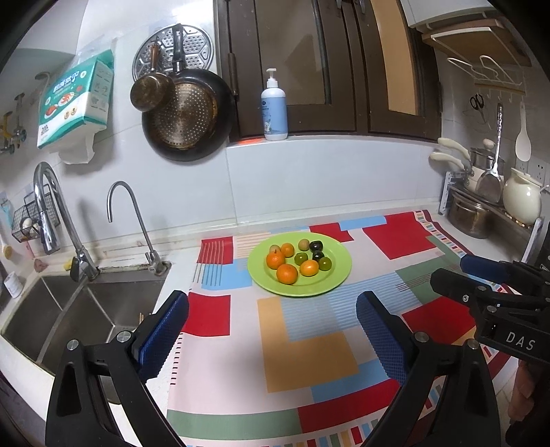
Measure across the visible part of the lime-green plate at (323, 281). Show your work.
Physical span ≈ 21.5 cm
Edges: (247, 264), (351, 264)
Apparent span = 351 − 247 = 104 px
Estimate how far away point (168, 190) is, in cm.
48.9
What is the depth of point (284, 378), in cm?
23.5
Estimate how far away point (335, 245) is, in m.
0.471
